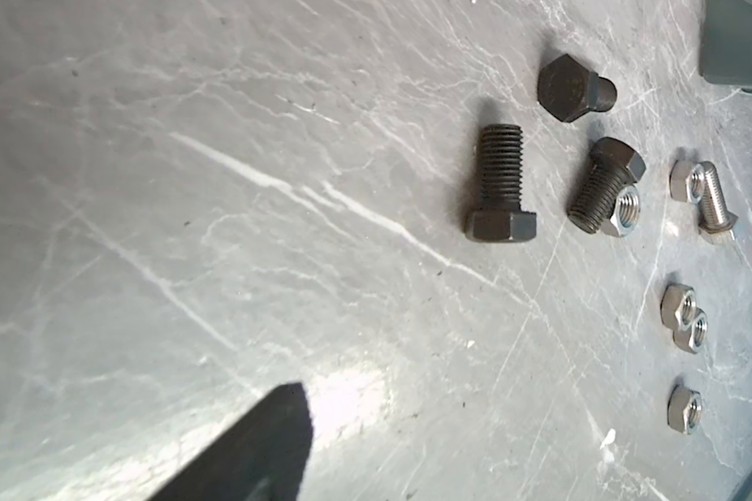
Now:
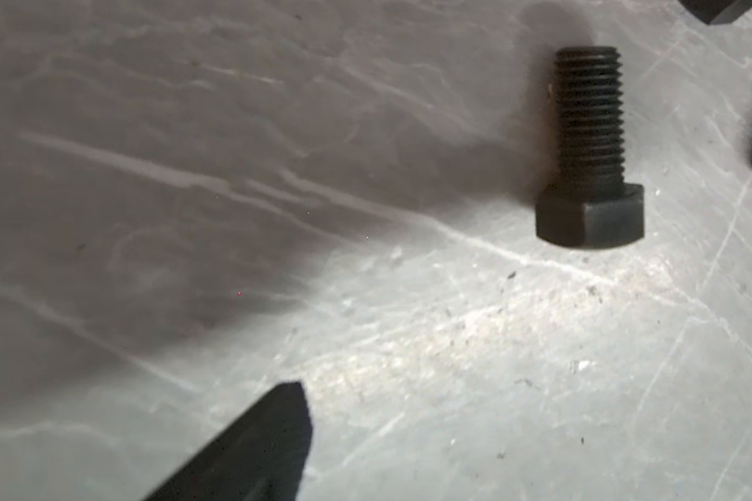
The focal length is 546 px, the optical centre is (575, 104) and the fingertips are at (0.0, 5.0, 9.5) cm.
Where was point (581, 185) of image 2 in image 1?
[503, 205]
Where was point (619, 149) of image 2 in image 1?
[520, 187]
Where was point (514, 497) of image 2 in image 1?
[418, 451]
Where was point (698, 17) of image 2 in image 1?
[555, 117]
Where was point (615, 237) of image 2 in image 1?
[523, 236]
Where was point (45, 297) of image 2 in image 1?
[150, 261]
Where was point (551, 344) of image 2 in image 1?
[454, 327]
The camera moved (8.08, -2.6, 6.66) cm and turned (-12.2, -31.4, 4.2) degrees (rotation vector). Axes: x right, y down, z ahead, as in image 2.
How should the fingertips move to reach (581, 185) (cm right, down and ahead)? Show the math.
In image 1: (503, 205)
Lens distortion: small
Corrected for the turn = (503, 205) rotated by (12.2, 31.4, -4.2) degrees = (820, 82)
Shift in x = 820 − 581 = 239 px
Pixels from centre = 820 − 575 = 245 px
Depth = (focal length × move right − pixels from centre × move ahead) / shift = (546 × 8.08 − 245 × 6.66) / 239 = (4411.68 − 1631.7) / 239 = 2779.98 / 239 = 11.6 cm
Right of the camera = (x − centre x) × depth / focal length = (581 − 575) × 11.6 / 546 = 0.1 cm
Down from the camera = (y − centre y) × depth / focal length = (185 − 104) × 11.6 / 546 = 1.7 cm
Offset = (right, down, depth) − fingertips = (0.1, 1.7, 11.6) − (0.0, 5.0, 9.5) = (0.1, -3.3, 2.1) cm
Between the fingers? no
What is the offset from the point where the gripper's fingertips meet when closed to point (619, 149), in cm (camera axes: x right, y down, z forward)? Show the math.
In image 1: (520, 187)
Lens distortion: small
Corrected for the turn = (520, 187) rotated by (12.2, 31.4, -4.2) degrees = (840, 62)
Shift in x = 840 − 619 = 221 px
Pixels from centre = 840 − 575 = 265 px
Depth = (focal length × move right − pixels from centre × move ahead) / shift = (546 × 8.08 − 265 × 6.66) / 221 = (4411.68 − 1764.9) / 221 = 2646.78 / 221 = 12.0 cm
Right of the camera = (x − centre x) × depth / focal length = (619 − 575) × 12.0 / 546 = 1.0 cm
Down from the camera = (y − centre y) × depth / focal length = (149 − 104) × 12.0 / 546 = 1.0 cm
Offset = (right, down, depth) − fingertips = (1.0, 1.0, 12.0) − (0.0, 5.0, 9.5) = (1.0, -4.0, 2.5) cm
Between the fingers? no
